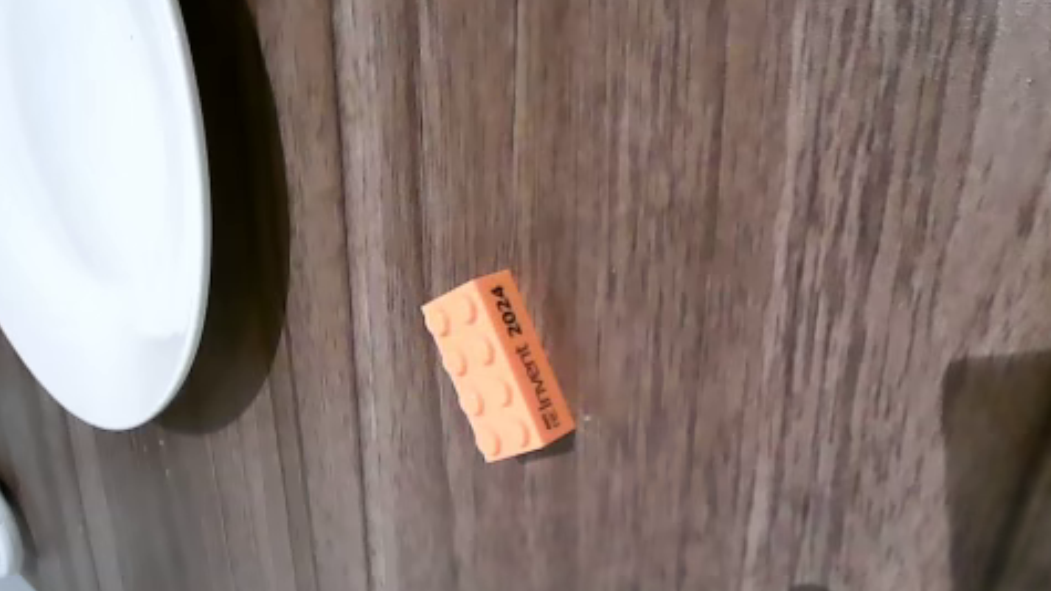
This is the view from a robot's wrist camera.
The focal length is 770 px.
What's the overall length of the block? I need it in inches. Answer in JSON.

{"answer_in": 1.4}

How much jaw opening does the block require? I need it in inches. Answer in JSON.

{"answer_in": 0.8}

How far away from the viewer does the plate sit? I need it in inches. Answer in JSON.

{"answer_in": 9.8}

In this picture, how far from the camera is the block? I need it in inches. Answer in JSON.

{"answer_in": 6.0}

